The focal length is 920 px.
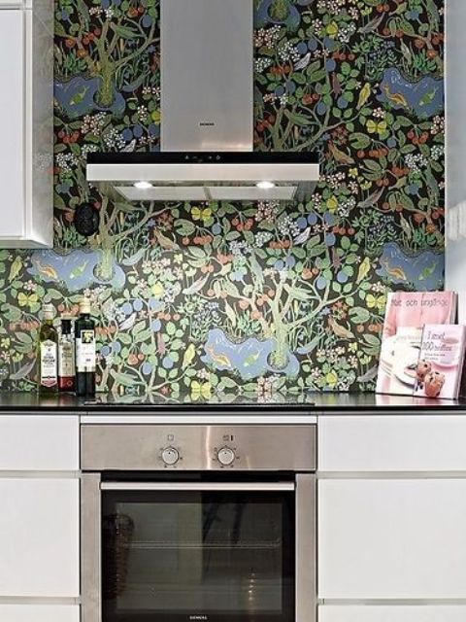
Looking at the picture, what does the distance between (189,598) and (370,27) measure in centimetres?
209

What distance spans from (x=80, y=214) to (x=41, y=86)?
18.7 inches

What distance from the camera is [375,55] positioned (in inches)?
132

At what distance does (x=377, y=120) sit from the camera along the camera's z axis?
335cm

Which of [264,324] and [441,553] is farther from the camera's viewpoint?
[264,324]

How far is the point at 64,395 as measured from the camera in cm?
323

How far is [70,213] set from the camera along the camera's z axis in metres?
3.37

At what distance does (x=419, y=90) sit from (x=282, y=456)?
1.47 meters

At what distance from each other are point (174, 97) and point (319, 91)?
59 cm

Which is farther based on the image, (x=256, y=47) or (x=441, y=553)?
(x=256, y=47)

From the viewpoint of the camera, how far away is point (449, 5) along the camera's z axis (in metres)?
3.29

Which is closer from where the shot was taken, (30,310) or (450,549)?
(450,549)

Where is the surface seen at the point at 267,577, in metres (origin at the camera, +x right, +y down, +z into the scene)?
(0.11, 0.81, 2.79)

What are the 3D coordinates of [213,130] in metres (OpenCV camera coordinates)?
(-0.07, -0.60, 3.05)

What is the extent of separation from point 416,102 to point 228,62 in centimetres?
74

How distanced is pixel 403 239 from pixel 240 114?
0.77 meters

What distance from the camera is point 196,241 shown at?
336 cm

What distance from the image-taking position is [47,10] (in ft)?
10.6

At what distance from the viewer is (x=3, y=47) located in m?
3.00

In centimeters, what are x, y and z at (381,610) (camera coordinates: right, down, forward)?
(45, 91, 279)

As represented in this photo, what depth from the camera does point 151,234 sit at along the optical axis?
3.36 meters
